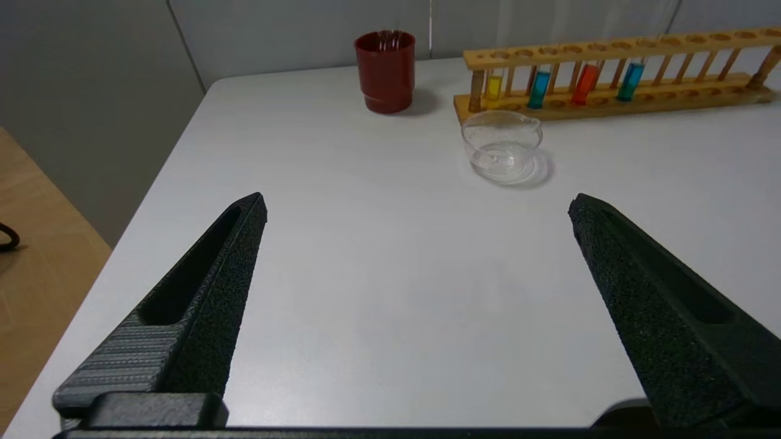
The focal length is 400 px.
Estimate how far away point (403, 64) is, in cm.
50.9
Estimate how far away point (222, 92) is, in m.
0.644
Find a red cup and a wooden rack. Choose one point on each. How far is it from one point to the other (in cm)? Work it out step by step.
Red cup: at (383, 66), depth ≈ 50.5 cm
Wooden rack: at (725, 89), depth ≈ 52.0 cm
Offset in the image plane ≈ 45.6 cm
Depth offset = 52.0 − 50.5 = 1.5 cm
Straight-line distance = √(offset in the image plane² + depth offset²) = √(45.6² + 1.5²) = 45.6 cm
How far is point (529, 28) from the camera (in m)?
0.655
